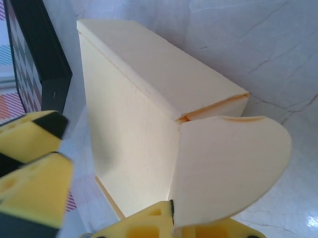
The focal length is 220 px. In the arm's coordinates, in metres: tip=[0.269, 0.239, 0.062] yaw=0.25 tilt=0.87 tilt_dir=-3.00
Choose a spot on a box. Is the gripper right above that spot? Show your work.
Box: at (136, 109)
Where the gripper would land: (246, 169)
Error right in the picture ≈ -0.030 m
Error up in the picture ≈ 0.041 m
Picture right, in the arm's axes = (cos(yaw), sin(yaw)) = (cos(0.25), sin(0.25)) = (0.969, 0.247)
Picture up, in the arm's axes = (-sin(yaw), cos(yaw)) = (-0.247, 0.969)
Move = error right × picture right + error up × picture up = -0.030 × (0.969, 0.247) + 0.041 × (-0.247, 0.969) = (-0.039, 0.032) m
Goal = tip + move = (0.269, 0.239) + (-0.039, 0.032) = (0.230, 0.271) m
Length of the move = √((-0.039)² + 0.032²) = 0.050 m
Lined up (within 0.02 m)? 0.050 ≥ 0.02, so no
